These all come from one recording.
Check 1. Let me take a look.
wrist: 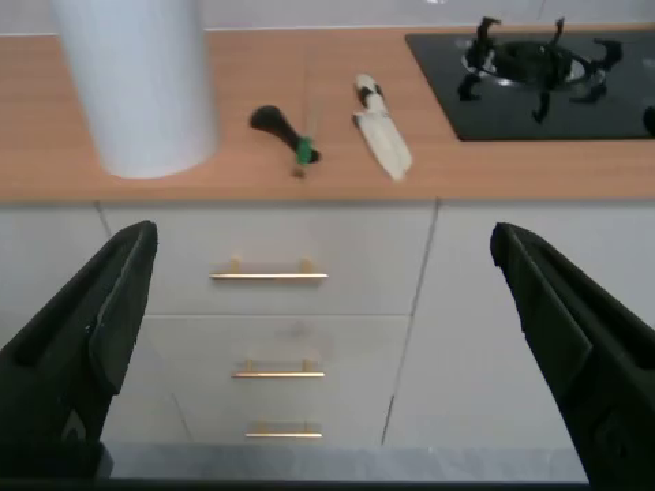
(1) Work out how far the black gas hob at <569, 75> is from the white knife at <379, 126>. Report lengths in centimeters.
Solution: 33.6
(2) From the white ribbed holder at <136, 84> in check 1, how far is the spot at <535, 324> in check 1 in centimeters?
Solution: 41.5
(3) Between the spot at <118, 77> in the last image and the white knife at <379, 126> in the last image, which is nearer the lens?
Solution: spot at <118, 77> in the last image
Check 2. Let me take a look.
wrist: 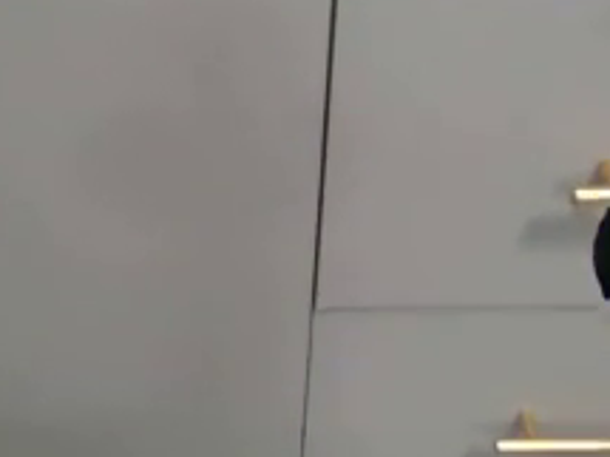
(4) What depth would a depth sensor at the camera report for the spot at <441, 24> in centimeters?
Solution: 45.3
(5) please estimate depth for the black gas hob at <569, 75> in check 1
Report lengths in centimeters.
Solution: 67.5
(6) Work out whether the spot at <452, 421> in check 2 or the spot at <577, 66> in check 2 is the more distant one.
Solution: spot at <452, 421> in check 2
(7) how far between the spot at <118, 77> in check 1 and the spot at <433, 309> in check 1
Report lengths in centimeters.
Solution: 47.9
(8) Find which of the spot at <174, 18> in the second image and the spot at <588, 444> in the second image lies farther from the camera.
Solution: spot at <588, 444> in the second image
